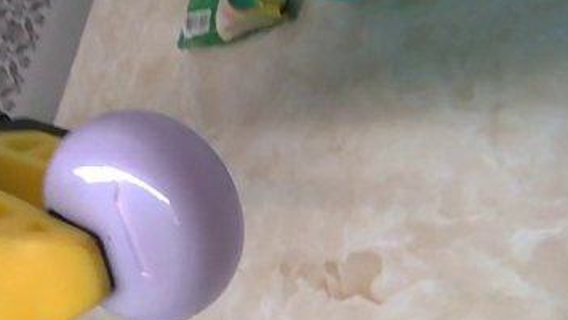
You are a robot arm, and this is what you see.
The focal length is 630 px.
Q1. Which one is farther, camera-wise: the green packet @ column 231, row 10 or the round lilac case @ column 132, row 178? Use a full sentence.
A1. Looking at the green packet @ column 231, row 10 and the round lilac case @ column 132, row 178, the one further back is the green packet.

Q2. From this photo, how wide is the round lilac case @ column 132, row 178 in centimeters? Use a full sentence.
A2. To fit around the round lilac case @ column 132, row 178, the fingers should spread 3 centimeters.

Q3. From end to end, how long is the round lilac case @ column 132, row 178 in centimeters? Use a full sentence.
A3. A ruler laid along the round lilac case @ column 132, row 178 would read about 5 centimeters.

